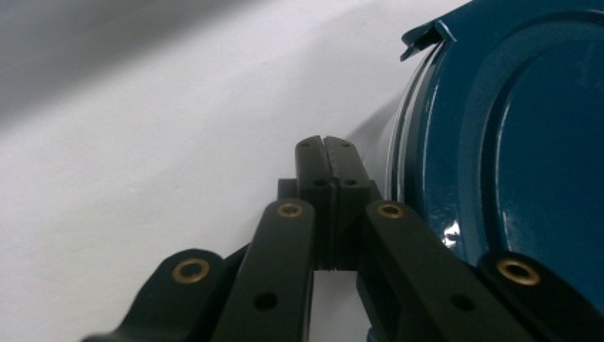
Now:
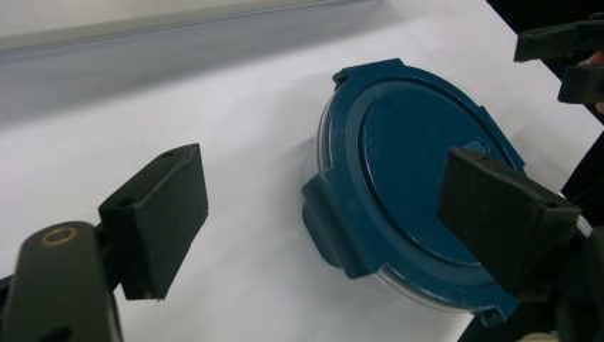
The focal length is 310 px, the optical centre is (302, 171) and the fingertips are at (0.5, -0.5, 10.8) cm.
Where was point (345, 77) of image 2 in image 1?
[435, 37]
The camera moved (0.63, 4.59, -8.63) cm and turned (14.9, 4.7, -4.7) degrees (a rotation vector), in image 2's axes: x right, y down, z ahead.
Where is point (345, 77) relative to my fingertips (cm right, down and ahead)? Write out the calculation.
Same point in image 1: (435, 37)
Lens distortion: small
Without the rotation = (435, 37) rotated by (-14.9, -4.7, 4.7) degrees = (404, 136)
Shift in x = 404 - 345 = 59 px
Pixels from centre = 404 - 302 = 102 px
Depth = (focal length * move right - pixels from centre * move ahead) / shift = (310 * 0.63 - 102 * (-8.63)) / 59 = (195.3 - (-880.26)) / 59 = 1075.56 / 59 = 18.2 cm
Right of the camera = (x - centre x) * depth / focal length = (345 - 302) * 18.2 / 310 = 2.5 cm
Down from the camera = (y - centre y) * depth / focal length = (77 - 171) * 18.2 / 310 = -5.5 cm
From the fingertips = (right, down, depth) - fingertips = (2.5, -5.5, 18.2) - (0.5, -0.5, 10.8) = (2.0, -5.0, 7.4) cm
Is that point where the fingertips would close? no
